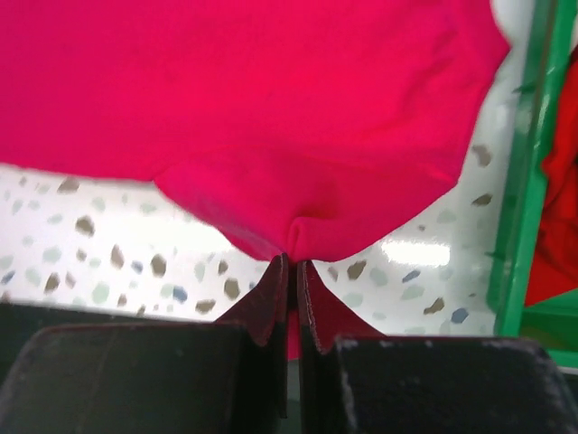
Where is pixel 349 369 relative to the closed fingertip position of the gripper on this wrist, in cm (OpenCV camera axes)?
(0.6, -0.5, -11.7)

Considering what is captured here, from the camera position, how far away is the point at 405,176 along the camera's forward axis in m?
0.269

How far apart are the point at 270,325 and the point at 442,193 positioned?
0.234 metres

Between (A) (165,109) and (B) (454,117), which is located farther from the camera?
(A) (165,109)

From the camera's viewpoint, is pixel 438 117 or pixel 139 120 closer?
pixel 438 117

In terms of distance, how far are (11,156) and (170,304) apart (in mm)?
188

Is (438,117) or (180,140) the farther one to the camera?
(180,140)

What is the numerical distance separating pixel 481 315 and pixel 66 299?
37.9cm

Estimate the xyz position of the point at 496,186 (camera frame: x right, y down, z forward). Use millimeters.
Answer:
(159, -29, 281)

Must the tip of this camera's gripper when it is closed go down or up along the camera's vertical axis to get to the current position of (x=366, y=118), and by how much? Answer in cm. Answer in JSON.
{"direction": "up", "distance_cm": 9.8}

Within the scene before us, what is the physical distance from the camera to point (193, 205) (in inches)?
11.51

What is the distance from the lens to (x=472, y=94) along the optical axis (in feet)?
0.870

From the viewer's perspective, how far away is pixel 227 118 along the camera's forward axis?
0.941 feet

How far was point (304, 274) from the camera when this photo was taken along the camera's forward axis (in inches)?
4.65

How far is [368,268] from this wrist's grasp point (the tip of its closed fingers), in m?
0.166

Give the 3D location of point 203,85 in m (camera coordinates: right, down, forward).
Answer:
(-0.075, -0.111, 0.286)

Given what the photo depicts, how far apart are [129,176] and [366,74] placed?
21.2 cm

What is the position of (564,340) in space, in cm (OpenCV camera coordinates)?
(19.5, 8.6, 25.5)

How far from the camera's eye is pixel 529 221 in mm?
222

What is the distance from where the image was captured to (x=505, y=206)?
0.278m

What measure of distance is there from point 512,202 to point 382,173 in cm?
10.2

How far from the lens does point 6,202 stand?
327mm

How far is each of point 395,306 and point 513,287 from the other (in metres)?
0.098

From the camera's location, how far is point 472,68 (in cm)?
26.4

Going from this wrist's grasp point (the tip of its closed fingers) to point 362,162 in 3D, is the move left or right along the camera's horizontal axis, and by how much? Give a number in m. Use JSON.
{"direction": "right", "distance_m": 0.053}
